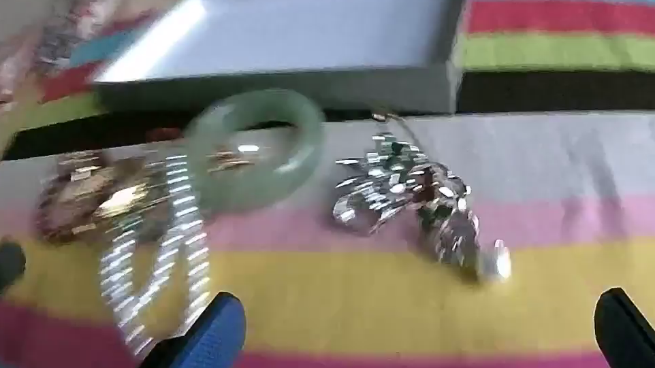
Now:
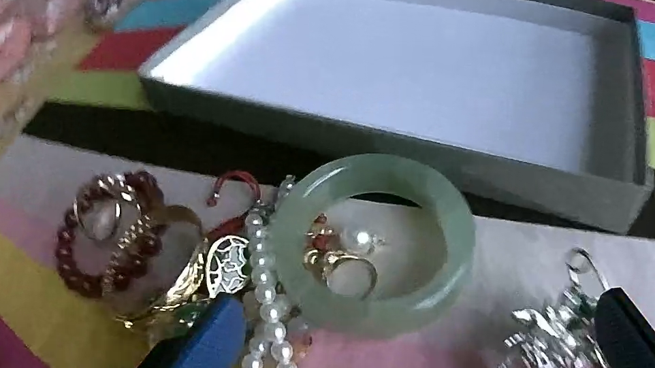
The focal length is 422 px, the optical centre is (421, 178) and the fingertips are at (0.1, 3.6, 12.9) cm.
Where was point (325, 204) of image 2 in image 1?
[224, 134]
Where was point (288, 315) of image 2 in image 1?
[197, 206]
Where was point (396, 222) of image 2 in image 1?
[274, 135]
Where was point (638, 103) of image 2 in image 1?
[463, 18]
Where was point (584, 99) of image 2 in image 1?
[430, 29]
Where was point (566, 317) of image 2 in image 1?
[384, 158]
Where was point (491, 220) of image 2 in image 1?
[344, 121]
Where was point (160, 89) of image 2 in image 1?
[110, 90]
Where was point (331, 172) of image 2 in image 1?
[224, 109]
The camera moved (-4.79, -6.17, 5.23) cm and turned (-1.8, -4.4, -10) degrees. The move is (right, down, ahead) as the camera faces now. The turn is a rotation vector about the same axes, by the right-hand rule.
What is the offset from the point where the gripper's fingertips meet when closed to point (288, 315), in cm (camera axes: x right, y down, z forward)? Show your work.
Match in image 1: (197, 206)
Lens distortion: too large to triangulate
Estimated depth ≈ 14.0 cm
Right of the camera ≈ -4.8 cm
Down from the camera ≈ 4.9 cm
Offset = (right, down, depth) − fingertips = (-4.8, 4.9, 14.0) − (0.1, 3.6, 12.9) = (-4.9, 1.3, 1.1) cm
Between the fingers? maybe
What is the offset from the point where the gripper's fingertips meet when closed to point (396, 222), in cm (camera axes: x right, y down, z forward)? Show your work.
Match in image 1: (274, 135)
Lens distortion: small
Corrected for the turn = (274, 135) rotated by (1.8, 4.4, 10) degrees = (319, 101)
Shift in y = 101 − 222 = -121 px
Pixels from centre = 101 − 178 = -77 px
Depth = (focal length × move down − pixels from centre × move ahead) / shift = (422 × (-6.17) − (-77) × 5.23) / (-121) = (-2603.74 − (-402.71)) / (-121) = -2201.03 / (-121) = 18.2 cm
Right of the camera = (x − centre x) × depth / focal length = (396 − 421) × 18.2 / 422 = -1.1 cm
Down from the camera = (y − centre y) × depth / focal length = (222 − 178) × 18.2 / 422 = 1.9 cm
Offset = (right, down, depth) − fingertips = (-1.1, 1.9, 18.2) − (0.1, 3.6, 12.9) = (-1.2, -1.7, 5.3) cm
Between the fingers? no
